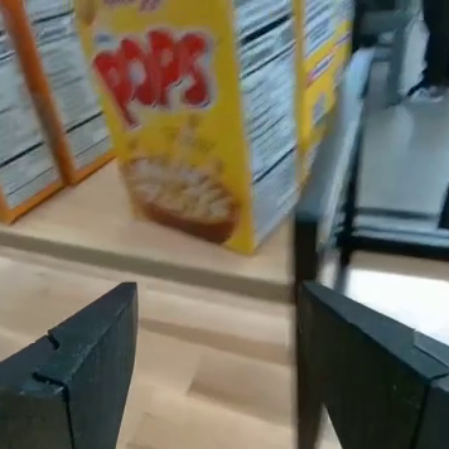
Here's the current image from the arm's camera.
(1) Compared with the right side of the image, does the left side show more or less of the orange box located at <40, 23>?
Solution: more
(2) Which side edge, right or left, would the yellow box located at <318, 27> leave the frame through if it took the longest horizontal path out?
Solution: left
